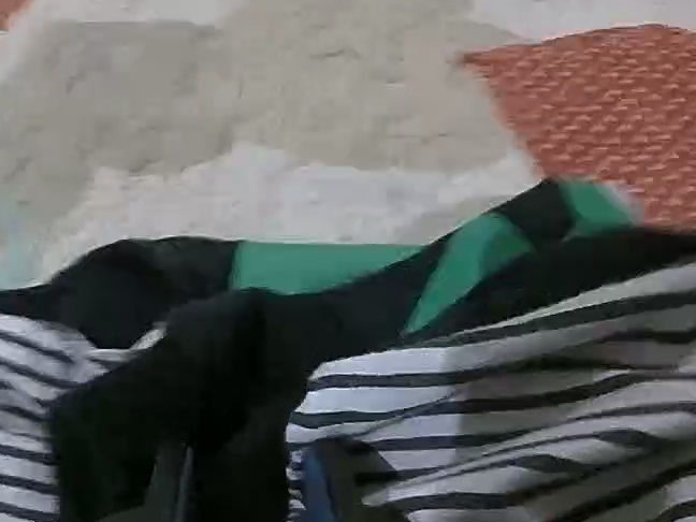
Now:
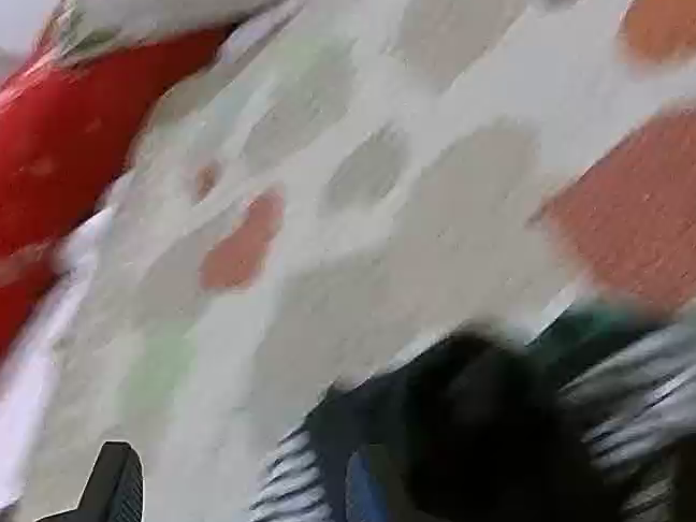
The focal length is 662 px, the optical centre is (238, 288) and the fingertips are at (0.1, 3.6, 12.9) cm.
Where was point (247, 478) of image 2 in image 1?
out of view
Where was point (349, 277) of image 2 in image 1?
[142, 50]
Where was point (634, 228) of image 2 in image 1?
[609, 128]
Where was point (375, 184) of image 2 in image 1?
out of view
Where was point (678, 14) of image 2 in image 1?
out of view
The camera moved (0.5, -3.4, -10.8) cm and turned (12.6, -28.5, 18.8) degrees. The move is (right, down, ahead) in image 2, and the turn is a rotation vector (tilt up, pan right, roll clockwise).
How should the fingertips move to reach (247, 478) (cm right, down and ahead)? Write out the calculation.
In image 1: out of view, so can't triangulate
Depth ≈ 32.5 cm
Right of the camera ≈ 0.5 cm
Down from the camera ≈ 9.6 cm
Offset = (right, down, depth) - fingertips = (0.5, 9.6, 32.5) - (0.1, 3.6, 12.9) = (0.4, 6.0, 19.6) cm
Is that point where the fingertips would close? no
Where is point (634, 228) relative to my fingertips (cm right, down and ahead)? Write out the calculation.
In image 1: (609, 128)
Lens distortion: significant, but it mostly cancels in the depth
Without the rotation = (609, 128) rotated by (-12.6, 28.5, -18.8) degrees = (1110, 0)
Disparity in x = 1110 - 634 = 476 px
Pixels from centre = 1110 - 238 = 872 px
Depth = (focal length * move right - pixels from centre * move ahead) / disparity = (662 * 0.5 - 872 * (-10.8)) / 476 = (331 - (-9417.6)) / 476 = 9748.6 / 476 = 20.5 cm
Right of the camera ≈ 14.1 cm
Down from the camera ≈ -2.1 cm
Offset = (right, down, depth) - fingertips = (14.1, -2.1, 20.5) - (0.1, 3.6, 12.9) = (14.0, -5.7, 7.6) cm
Is that point where the fingertips would close? no
